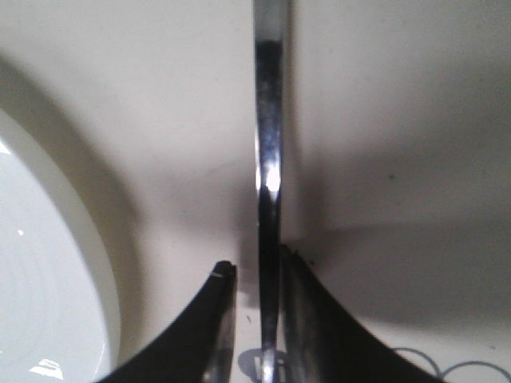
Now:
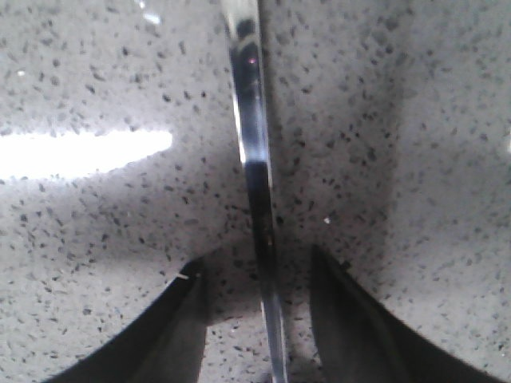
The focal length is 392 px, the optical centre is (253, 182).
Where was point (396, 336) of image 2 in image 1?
on the gripper
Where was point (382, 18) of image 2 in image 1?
out of view
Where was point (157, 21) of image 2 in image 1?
out of view
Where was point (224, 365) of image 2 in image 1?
out of view
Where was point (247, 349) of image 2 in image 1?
out of view
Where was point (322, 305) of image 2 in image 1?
on the gripper
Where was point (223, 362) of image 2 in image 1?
out of view
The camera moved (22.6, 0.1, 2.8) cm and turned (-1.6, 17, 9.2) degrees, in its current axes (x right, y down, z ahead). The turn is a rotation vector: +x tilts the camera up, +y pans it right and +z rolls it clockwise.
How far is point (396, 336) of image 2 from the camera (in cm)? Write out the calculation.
Match in image 1: it moves with the camera, so can't triangulate
Depth ≈ 7.4 cm
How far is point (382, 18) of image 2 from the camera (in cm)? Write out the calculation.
Match in image 1: out of view, so can't triangulate
Depth ≈ 10.1 cm
